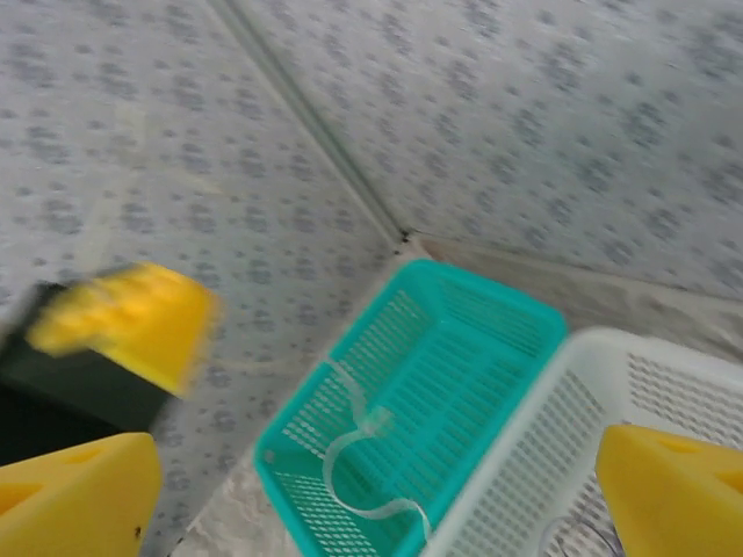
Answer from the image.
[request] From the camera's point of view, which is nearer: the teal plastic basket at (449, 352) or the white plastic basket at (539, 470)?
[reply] The white plastic basket
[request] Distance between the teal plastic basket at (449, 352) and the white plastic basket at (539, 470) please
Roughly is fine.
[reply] Around 22 centimetres
